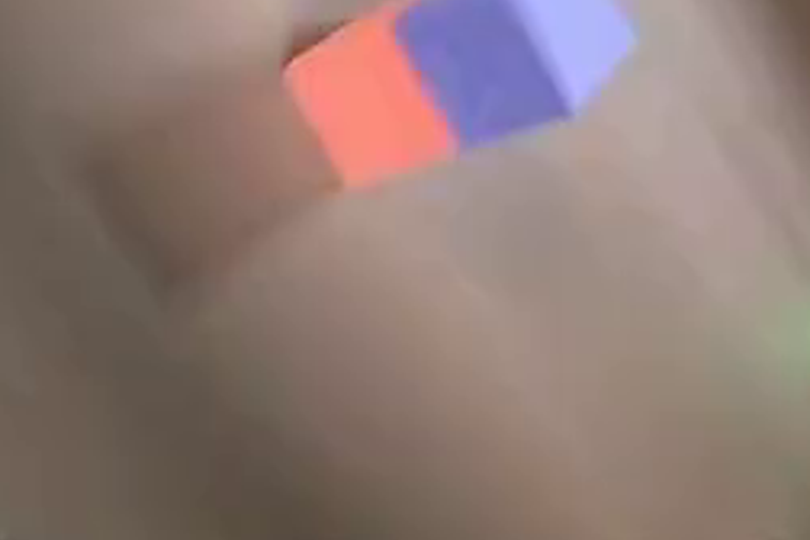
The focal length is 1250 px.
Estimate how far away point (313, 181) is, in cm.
52.8
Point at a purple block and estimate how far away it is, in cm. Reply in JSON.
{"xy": [522, 33], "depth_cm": 45.7}
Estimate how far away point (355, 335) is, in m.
0.53
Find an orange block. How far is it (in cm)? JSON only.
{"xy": [358, 85], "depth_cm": 51.2}
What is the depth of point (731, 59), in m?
0.83
